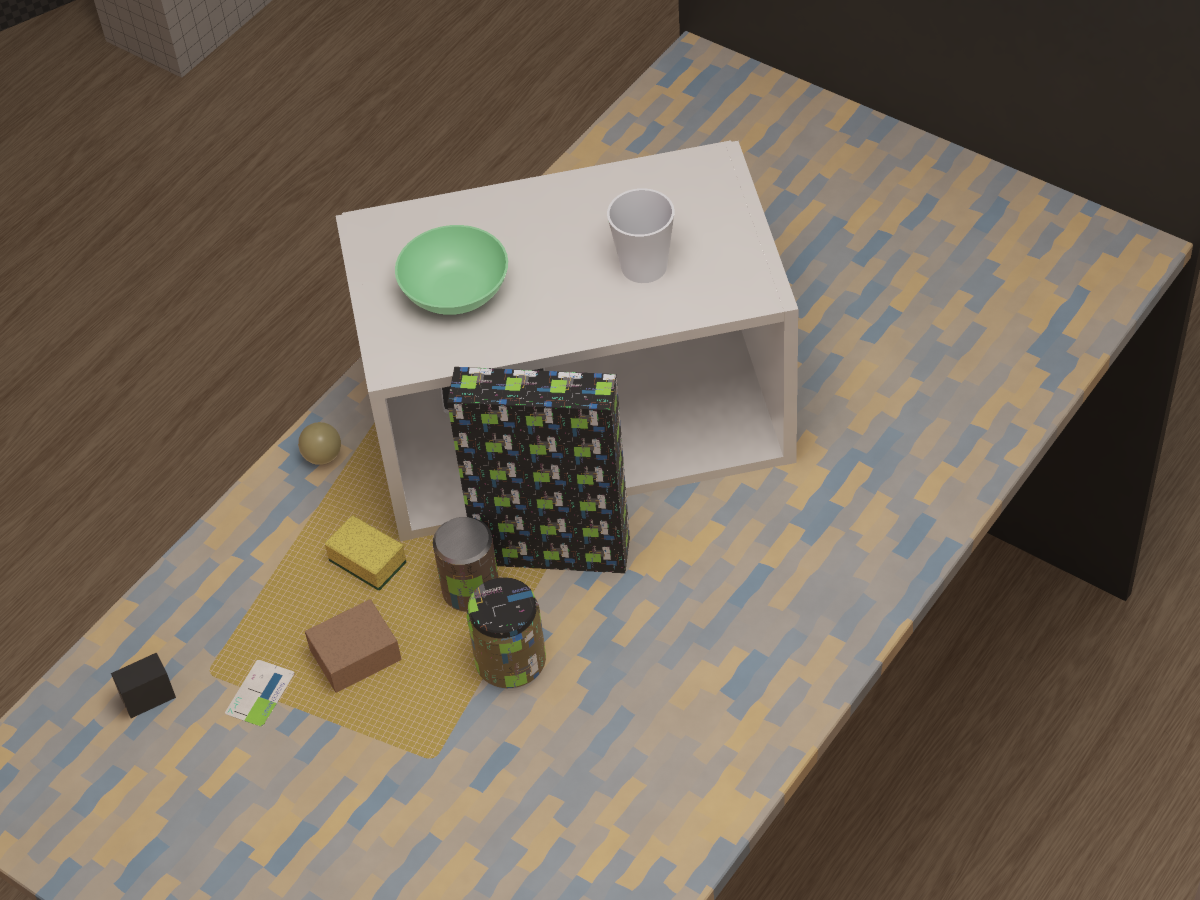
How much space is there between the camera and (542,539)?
9.392 ft

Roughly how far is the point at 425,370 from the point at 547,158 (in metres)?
1.967

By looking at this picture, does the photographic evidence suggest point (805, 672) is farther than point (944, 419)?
No

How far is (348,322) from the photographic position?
4384 mm

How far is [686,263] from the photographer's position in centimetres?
282.5

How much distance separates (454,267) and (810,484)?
0.550 m

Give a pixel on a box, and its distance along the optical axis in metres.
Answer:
[543, 465], 2.744 metres

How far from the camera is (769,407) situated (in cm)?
301.7

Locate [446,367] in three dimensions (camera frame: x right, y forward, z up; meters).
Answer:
(-0.185, 2.740, 0.099)

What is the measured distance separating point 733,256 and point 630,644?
1.640 ft

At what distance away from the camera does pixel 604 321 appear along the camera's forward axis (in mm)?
2772

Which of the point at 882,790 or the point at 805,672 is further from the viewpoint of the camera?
the point at 882,790

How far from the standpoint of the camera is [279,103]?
188.63 inches

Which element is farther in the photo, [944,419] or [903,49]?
[903,49]

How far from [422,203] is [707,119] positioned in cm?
66.2

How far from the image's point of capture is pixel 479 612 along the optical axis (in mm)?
2726

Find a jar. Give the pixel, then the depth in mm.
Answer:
(506, 633), 2710 mm

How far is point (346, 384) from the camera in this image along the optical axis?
3131 mm

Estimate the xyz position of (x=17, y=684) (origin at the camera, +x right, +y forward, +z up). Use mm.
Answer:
(-1000, 3899, -402)
